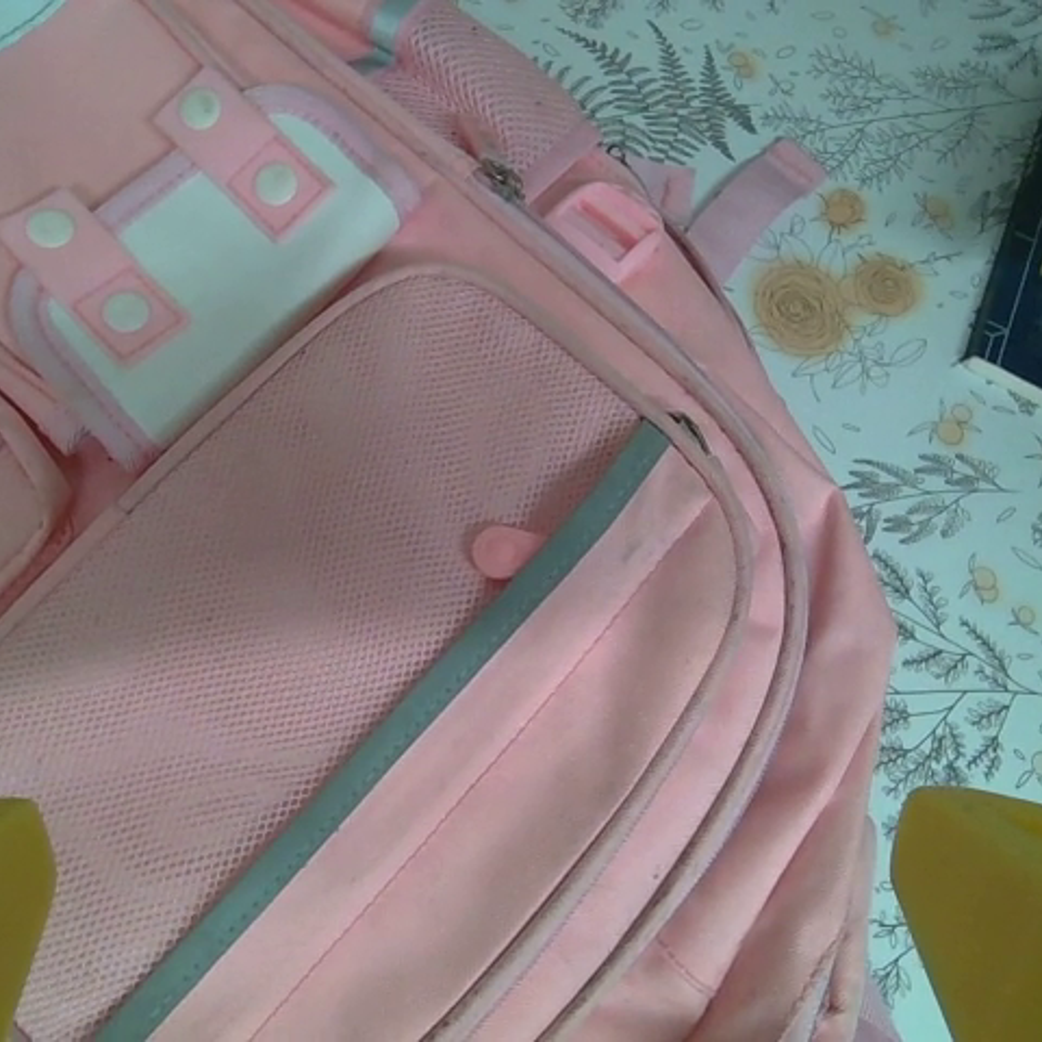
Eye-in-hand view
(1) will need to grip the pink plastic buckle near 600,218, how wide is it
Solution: 32 mm
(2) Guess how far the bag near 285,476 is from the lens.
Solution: 223 mm
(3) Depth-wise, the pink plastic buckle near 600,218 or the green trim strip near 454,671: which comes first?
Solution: the green trim strip
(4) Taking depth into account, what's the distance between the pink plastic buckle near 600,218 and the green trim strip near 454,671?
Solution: 152 mm
